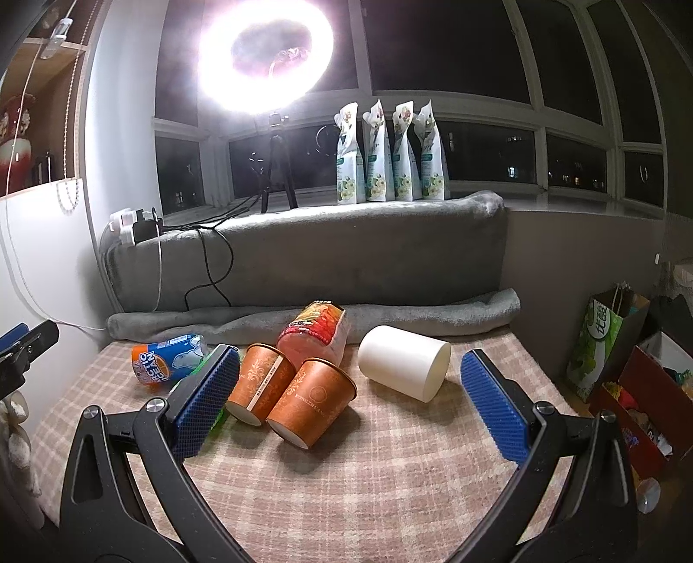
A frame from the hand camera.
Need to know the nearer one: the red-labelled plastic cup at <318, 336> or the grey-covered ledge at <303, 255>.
red-labelled plastic cup
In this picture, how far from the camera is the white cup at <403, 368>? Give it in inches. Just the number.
10.5
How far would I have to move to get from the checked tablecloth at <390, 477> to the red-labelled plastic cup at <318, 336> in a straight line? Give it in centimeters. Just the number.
17.6
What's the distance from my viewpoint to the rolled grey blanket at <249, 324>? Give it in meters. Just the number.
0.410
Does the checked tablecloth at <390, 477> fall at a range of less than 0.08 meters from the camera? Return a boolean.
false
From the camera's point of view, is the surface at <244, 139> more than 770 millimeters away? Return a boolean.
true
